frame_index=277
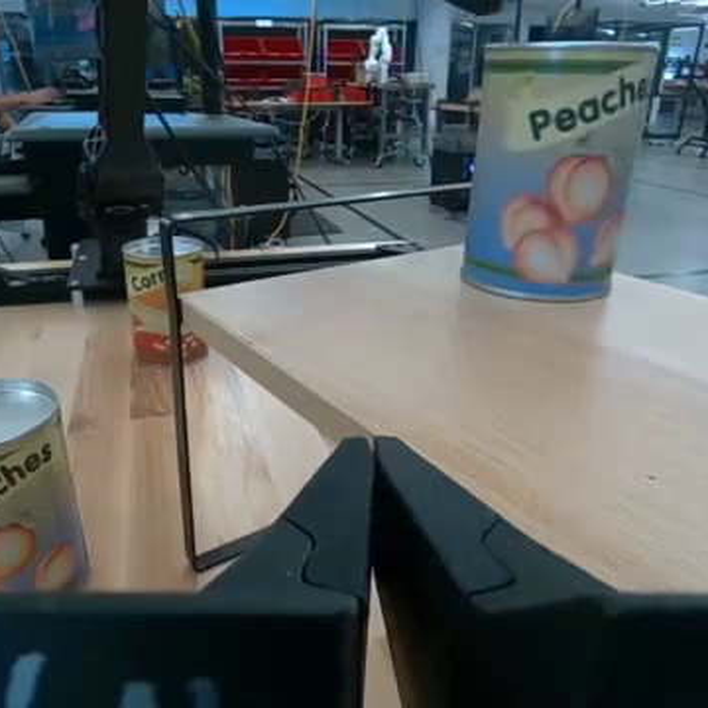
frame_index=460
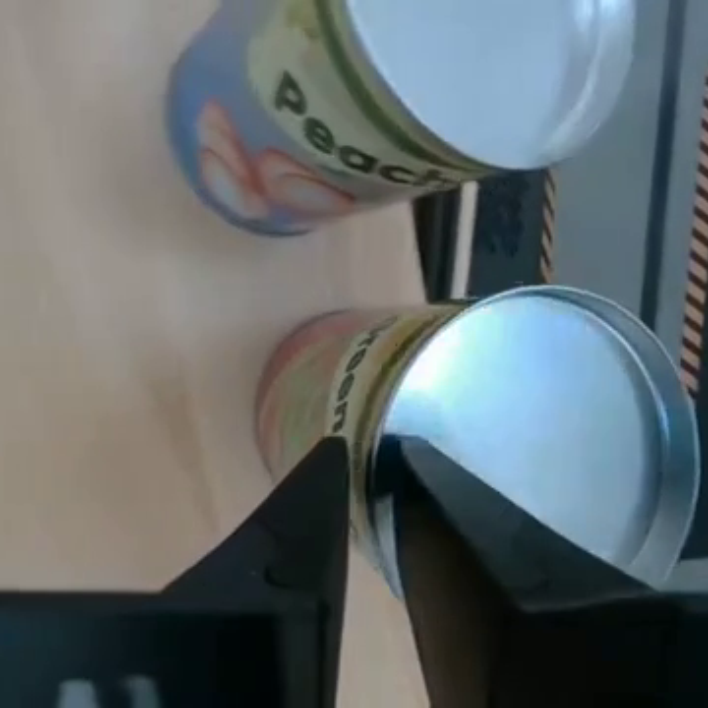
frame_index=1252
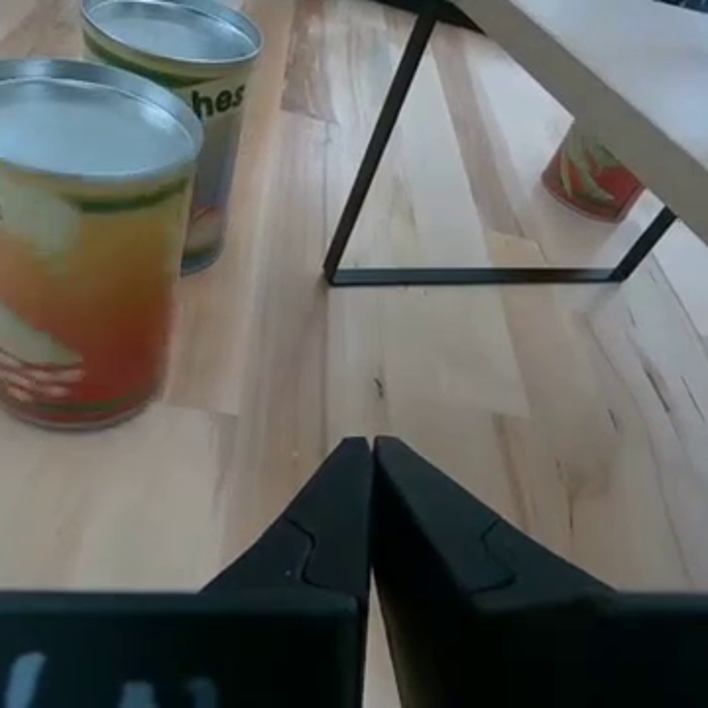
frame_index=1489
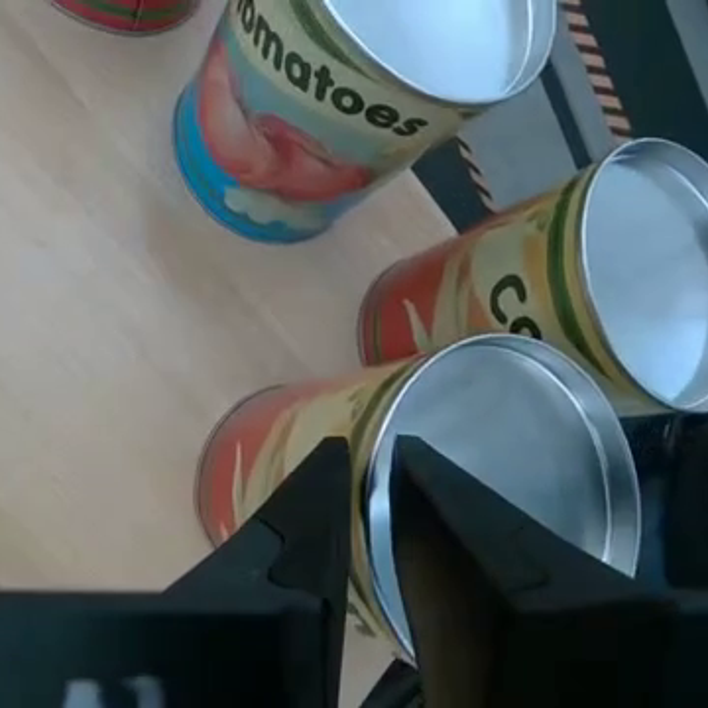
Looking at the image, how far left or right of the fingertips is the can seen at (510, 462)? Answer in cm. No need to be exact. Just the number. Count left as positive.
-3
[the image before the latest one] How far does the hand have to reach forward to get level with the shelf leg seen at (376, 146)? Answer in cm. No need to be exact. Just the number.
18
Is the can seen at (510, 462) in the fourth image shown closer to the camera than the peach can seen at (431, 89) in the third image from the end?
no
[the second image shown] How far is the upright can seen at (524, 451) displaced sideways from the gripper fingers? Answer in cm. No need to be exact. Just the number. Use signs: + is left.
-3
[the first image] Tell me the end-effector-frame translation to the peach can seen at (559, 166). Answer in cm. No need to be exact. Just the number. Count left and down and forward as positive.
[-8, -4, 16]
